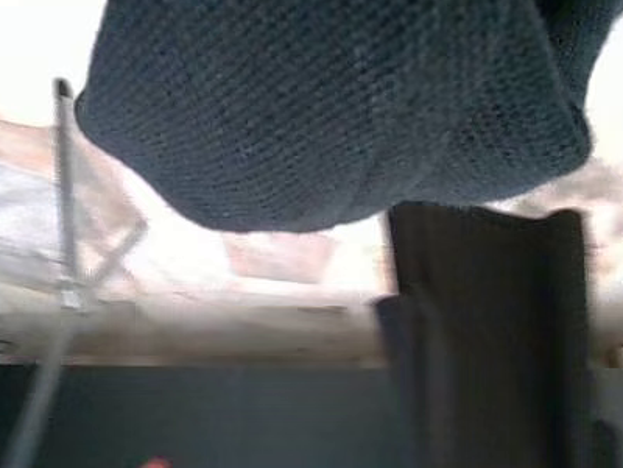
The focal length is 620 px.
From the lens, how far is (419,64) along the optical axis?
0.084m

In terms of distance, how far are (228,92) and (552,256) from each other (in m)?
0.884

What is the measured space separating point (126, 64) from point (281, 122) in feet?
0.080

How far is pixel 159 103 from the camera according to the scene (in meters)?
0.088

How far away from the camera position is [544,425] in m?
0.756

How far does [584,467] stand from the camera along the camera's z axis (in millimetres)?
742

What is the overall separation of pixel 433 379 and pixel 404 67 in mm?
591

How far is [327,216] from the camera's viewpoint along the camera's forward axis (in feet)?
0.298

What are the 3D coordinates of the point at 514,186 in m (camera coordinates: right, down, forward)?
(0.031, -0.007, 0.100)

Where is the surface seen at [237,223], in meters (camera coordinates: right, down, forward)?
(-0.013, -0.002, 0.103)

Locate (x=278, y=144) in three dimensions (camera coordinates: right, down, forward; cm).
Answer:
(-0.5, -1.3, 8.8)

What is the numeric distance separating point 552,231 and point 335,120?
2.940 ft

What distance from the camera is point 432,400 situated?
2.047 feet

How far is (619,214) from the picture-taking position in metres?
1.318

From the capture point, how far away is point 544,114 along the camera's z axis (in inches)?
3.47

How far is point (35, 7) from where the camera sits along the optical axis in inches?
36.27

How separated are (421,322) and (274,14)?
610 millimetres
